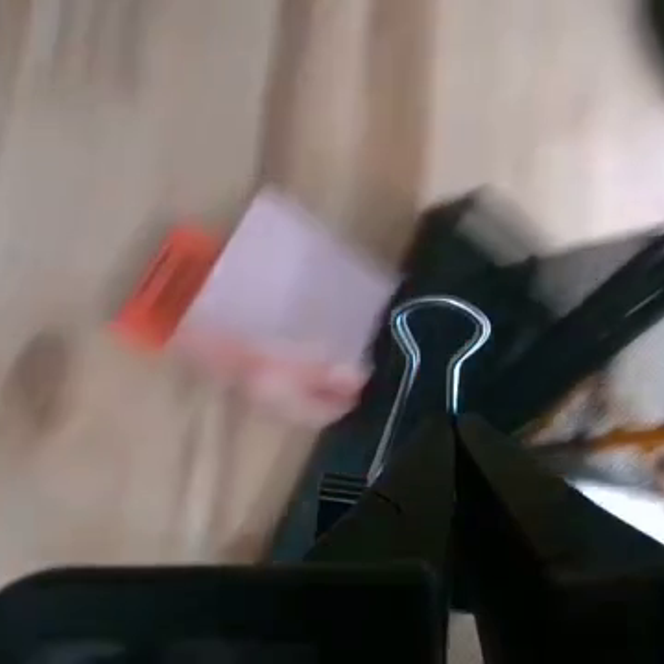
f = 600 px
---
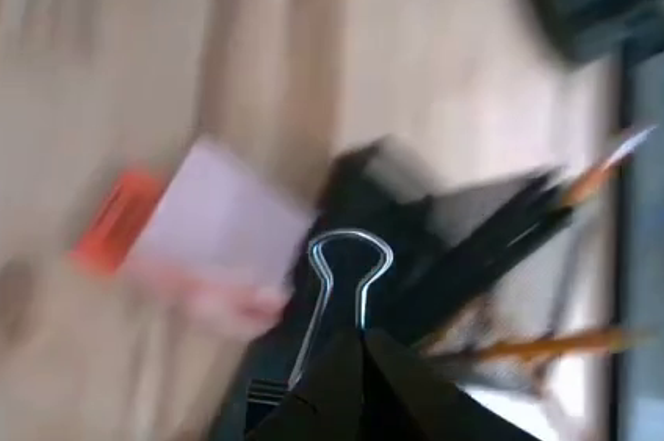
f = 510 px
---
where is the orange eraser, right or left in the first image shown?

Left

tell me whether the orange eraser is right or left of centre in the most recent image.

Left

